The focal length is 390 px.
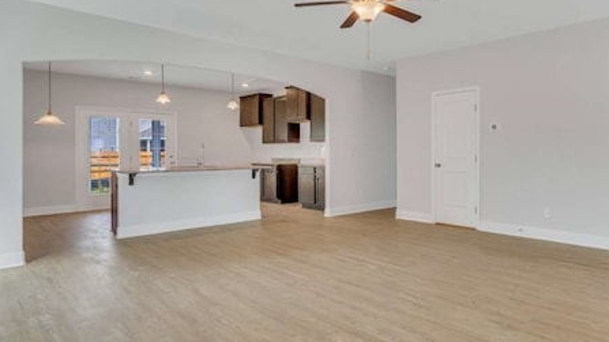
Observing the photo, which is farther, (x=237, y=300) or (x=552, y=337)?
(x=237, y=300)

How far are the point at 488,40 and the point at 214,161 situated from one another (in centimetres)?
701

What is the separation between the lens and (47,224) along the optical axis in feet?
23.2

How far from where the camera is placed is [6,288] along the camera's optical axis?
3.88 meters

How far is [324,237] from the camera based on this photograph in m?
5.43

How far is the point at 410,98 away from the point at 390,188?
2274 millimetres

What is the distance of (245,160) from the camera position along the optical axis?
10509mm

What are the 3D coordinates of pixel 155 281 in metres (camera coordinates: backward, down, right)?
(-3.87, 1.01, -1.34)

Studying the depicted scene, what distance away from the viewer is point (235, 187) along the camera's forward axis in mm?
6784

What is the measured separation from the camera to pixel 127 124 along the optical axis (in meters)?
8.88

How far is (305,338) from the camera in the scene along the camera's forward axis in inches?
102

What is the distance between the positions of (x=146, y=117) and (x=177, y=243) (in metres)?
4.64

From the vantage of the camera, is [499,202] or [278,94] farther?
[278,94]

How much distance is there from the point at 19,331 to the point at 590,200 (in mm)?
5591

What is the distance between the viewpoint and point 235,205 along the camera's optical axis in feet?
22.3

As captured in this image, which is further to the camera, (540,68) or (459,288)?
(540,68)

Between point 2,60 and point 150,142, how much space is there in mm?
4809

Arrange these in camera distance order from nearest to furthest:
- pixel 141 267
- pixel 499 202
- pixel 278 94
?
pixel 141 267
pixel 499 202
pixel 278 94

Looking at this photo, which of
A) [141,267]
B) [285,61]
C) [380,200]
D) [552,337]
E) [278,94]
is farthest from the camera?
[278,94]

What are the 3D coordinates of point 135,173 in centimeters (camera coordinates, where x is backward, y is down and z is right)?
(-579, 2, -231)

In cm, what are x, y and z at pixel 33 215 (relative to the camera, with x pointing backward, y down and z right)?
(-790, 79, -488)

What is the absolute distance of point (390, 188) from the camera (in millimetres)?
8040

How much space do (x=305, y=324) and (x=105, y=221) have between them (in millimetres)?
5599
